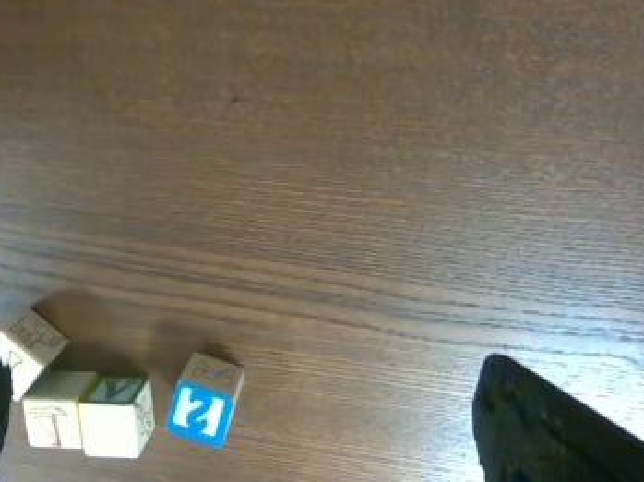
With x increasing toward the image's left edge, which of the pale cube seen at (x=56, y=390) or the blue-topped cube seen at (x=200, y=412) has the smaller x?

The blue-topped cube

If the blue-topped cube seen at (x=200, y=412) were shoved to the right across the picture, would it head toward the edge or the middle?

The middle

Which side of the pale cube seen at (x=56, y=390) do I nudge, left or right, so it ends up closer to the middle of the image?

Left

